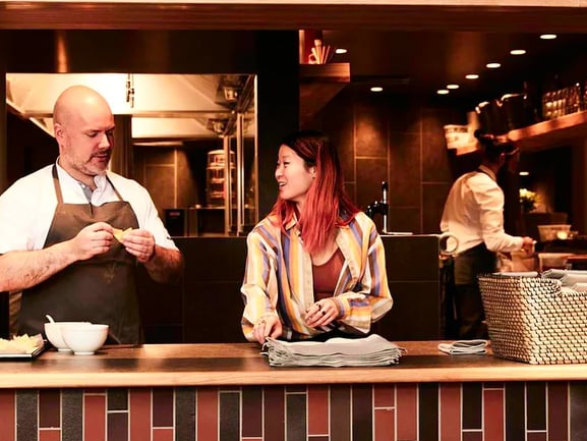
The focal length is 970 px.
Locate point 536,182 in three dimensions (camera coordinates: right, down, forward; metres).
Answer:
(2.74, -0.42, 10.96)

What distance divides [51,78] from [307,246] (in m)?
2.66

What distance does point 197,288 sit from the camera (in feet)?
17.0

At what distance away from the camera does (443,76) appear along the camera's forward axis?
9358 mm

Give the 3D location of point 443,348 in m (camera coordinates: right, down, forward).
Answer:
(0.42, 0.36, 2.71)

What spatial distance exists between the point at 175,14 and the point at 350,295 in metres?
1.11

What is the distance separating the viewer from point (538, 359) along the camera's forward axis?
246cm

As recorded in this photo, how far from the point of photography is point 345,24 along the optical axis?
259 centimetres

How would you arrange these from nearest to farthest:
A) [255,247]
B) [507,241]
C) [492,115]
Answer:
[255,247] < [507,241] < [492,115]

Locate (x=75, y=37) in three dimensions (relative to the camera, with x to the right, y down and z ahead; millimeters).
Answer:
(-1177, -990, 5195)

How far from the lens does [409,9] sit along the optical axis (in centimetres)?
234

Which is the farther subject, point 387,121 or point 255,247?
point 387,121

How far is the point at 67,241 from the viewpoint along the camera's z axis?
337 cm

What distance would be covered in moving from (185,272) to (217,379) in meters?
2.84

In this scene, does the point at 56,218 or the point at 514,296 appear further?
the point at 56,218

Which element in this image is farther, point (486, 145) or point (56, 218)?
point (486, 145)

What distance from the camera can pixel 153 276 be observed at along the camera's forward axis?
3640mm

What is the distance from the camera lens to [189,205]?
5.40 m

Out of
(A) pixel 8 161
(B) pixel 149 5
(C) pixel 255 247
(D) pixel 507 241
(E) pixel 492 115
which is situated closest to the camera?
(B) pixel 149 5

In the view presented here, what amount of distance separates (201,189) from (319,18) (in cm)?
301

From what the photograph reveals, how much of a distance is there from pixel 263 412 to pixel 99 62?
3.31 meters

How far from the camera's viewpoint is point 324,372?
2373mm

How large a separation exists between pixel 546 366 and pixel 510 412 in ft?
0.49
